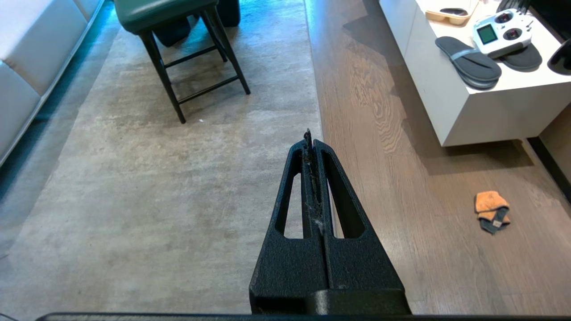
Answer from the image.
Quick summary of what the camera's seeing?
A black gripper points out over a room with a grey rug on a wood floor, a dark green-topped stool, a white cabinet holding sandals and a white controller, and an orange cloth-like item on the floor.

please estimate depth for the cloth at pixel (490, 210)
3.6 feet.

